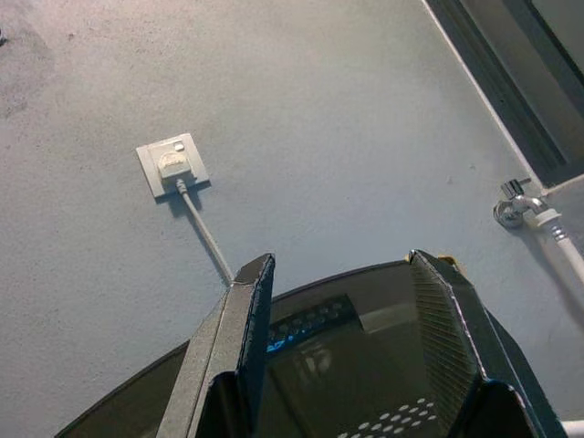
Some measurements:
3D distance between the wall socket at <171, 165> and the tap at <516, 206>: 646 mm.
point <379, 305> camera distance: 411 mm.
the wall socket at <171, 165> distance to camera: 611 mm.
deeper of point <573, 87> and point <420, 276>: Point <573, 87>.
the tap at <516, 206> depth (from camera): 708 mm.
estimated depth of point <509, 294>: 676 mm.
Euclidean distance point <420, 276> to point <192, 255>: 515 mm.
